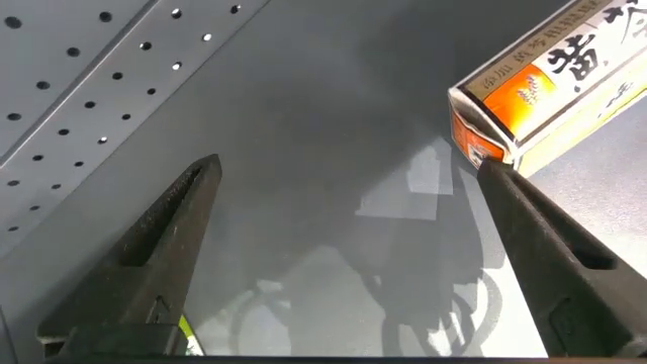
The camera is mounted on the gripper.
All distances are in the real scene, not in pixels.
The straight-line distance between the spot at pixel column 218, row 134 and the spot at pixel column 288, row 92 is 5 cm.
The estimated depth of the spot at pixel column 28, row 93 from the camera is 17 cm.
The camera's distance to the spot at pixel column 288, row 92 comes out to 20 cm.
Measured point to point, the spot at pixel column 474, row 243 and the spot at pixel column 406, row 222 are 3 cm apart.
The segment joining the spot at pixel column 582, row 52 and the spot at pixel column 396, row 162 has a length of 9 cm.
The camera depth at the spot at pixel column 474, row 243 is 15 cm.
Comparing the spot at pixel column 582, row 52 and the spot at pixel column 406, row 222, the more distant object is the spot at pixel column 406, row 222.
